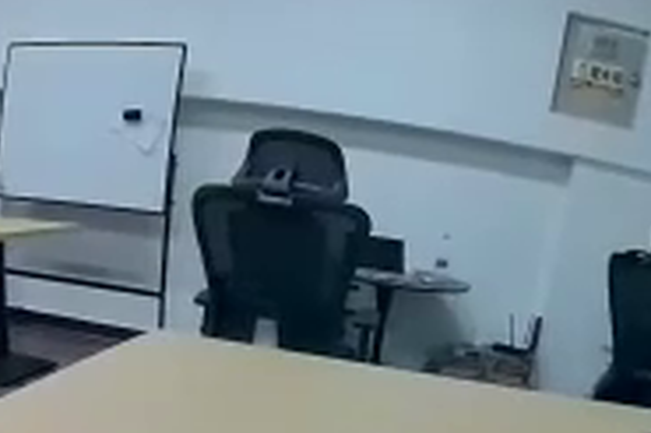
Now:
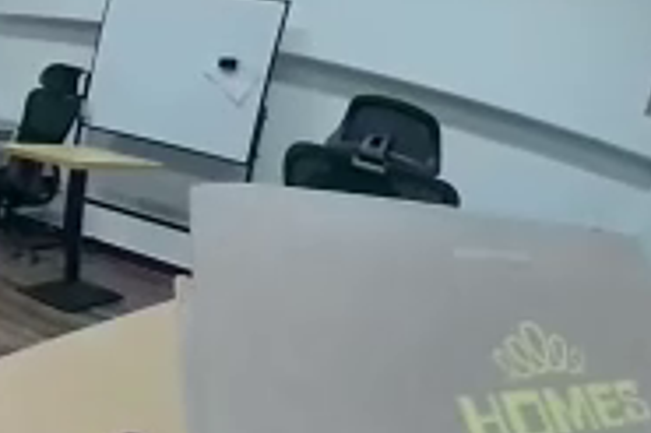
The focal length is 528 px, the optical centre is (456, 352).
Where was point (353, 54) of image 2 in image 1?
[252, 90]
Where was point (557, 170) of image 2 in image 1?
[472, 178]
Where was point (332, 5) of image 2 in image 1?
[226, 40]
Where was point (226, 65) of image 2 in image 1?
[131, 116]
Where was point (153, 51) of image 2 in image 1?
[56, 112]
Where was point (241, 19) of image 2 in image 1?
[140, 69]
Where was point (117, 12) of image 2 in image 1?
[17, 77]
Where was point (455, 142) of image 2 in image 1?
[361, 163]
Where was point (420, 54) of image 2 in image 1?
[321, 83]
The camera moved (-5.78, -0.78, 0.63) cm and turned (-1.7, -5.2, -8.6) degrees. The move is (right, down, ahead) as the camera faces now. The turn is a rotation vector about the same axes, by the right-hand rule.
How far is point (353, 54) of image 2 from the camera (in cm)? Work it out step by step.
Match in image 1: (252, 90)
Lens distortion: too large to triangulate
Depth by eye ≈ 256.3 cm
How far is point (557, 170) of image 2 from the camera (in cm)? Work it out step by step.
Match in image 1: (472, 178)
Lens distortion: too large to triangulate
Depth by eye ≈ 267.0 cm
